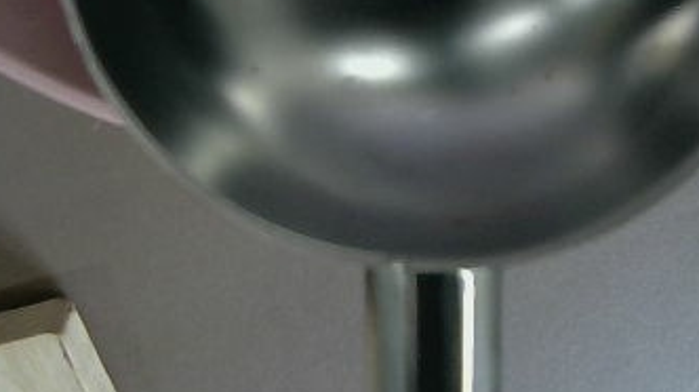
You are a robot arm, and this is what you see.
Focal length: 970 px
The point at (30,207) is 0.000 meters above the table.
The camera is 0.227 meters above the table.
